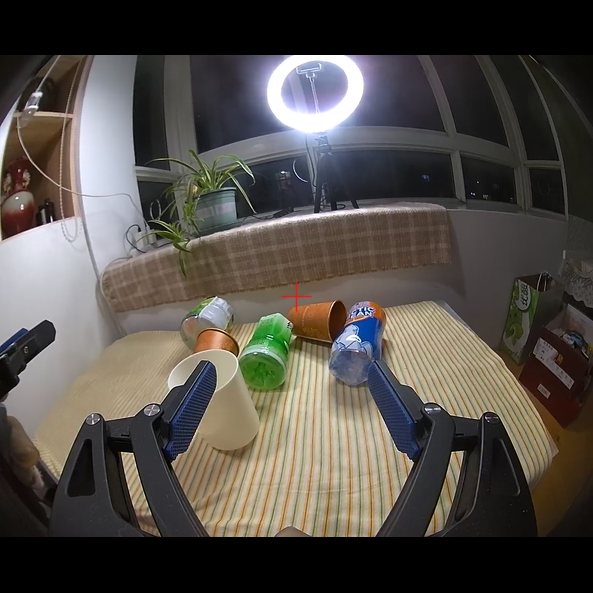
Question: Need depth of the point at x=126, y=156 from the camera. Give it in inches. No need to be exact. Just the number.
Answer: 22

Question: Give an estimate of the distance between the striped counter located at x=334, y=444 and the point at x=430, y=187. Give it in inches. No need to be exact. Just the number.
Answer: 54

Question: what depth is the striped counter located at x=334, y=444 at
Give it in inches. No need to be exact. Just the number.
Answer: 8

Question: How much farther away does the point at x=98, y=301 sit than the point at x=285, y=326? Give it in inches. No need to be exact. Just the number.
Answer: 6

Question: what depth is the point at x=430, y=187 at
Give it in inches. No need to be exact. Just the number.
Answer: 40

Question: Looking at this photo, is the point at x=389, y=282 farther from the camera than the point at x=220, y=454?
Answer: Yep

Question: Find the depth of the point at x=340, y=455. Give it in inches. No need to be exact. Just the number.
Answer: 7

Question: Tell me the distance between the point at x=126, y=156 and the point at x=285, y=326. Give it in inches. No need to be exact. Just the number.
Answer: 35

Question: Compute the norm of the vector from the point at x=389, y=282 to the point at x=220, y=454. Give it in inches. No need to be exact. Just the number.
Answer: 18

